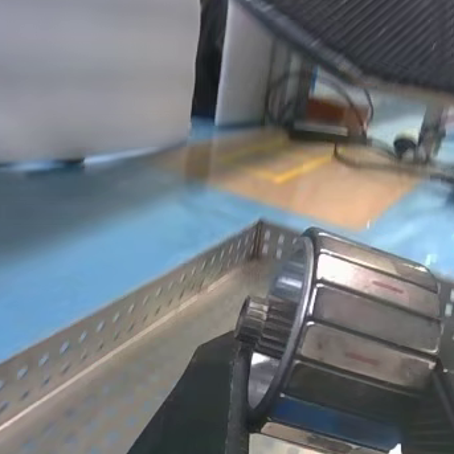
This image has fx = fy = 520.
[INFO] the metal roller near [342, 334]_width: 32 millimeters.
